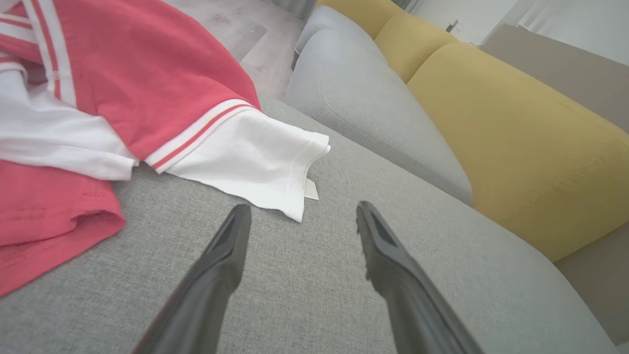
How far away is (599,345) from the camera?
1.399 ft

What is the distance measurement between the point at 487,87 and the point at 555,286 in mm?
803

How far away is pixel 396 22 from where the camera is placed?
90.31 inches

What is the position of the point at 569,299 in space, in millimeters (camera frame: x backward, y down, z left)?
(-492, 224, -469)

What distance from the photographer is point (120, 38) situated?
0.607 feet

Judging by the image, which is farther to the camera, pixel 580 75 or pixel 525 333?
pixel 580 75

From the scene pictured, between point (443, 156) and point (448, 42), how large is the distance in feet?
3.53

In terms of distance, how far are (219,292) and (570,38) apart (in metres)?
2.06

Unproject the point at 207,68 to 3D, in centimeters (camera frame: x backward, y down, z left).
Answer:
(-24.3, -9.7, 9.6)

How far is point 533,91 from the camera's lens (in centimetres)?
89.7

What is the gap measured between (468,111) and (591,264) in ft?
2.05

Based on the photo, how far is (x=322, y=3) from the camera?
8.574 ft

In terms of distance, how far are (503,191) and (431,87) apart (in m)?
0.77

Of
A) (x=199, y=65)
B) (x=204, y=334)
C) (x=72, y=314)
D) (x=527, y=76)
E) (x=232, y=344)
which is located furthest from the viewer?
(x=527, y=76)

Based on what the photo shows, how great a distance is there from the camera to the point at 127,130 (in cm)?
18.6

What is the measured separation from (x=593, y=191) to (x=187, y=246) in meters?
0.92

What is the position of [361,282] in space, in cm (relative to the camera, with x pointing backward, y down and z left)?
(-23.0, 9.0, -3.9)

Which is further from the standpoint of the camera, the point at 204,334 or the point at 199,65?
the point at 199,65

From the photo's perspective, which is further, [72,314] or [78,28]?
[78,28]

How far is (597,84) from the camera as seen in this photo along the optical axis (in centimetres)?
100.6

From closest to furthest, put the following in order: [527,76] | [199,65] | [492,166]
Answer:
[199,65]
[492,166]
[527,76]

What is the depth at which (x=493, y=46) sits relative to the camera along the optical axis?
64.12 inches

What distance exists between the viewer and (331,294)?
20.6 cm
